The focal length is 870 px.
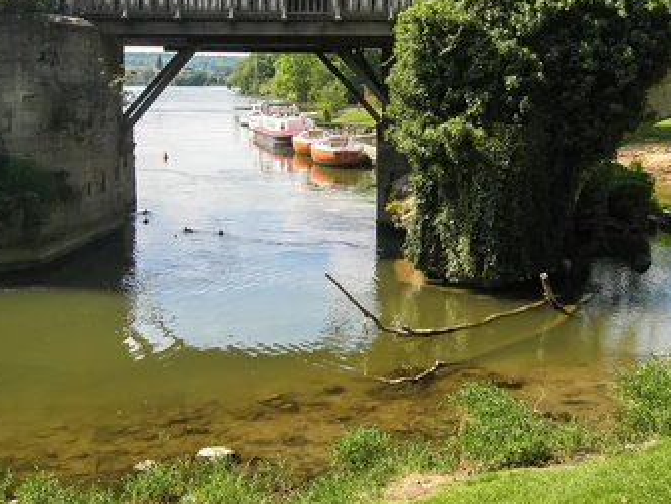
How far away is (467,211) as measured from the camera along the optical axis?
54.2 feet

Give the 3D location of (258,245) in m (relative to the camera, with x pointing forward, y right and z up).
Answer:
(22.17, -1.94, 0.17)

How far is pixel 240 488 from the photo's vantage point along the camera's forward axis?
845 cm

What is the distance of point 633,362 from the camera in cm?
1262

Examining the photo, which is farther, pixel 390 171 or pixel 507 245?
pixel 390 171

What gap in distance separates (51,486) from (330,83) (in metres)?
65.9

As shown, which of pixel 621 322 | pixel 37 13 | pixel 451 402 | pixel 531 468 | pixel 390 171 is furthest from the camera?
pixel 390 171

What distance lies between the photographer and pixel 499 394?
35.4 feet

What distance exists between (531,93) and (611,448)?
8.78 metres

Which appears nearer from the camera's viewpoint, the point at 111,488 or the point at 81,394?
the point at 111,488

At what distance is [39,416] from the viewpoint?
37.2ft

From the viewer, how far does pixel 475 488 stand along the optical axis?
25.5 feet

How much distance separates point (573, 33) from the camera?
1605cm

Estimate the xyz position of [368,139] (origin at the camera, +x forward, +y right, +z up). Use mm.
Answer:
(46491, 1804, 6070)

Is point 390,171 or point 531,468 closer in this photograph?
point 531,468

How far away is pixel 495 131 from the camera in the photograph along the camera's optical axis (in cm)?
1599

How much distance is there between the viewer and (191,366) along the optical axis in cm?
1315

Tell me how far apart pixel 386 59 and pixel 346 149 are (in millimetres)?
17523

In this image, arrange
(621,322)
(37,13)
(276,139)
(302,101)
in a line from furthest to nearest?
(302,101)
(276,139)
(37,13)
(621,322)

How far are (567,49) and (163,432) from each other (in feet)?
33.6

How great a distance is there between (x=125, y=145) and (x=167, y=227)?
8.27 feet

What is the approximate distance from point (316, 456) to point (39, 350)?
6.32 metres

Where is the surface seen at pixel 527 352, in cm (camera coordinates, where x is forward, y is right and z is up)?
(1345, 299, -156)
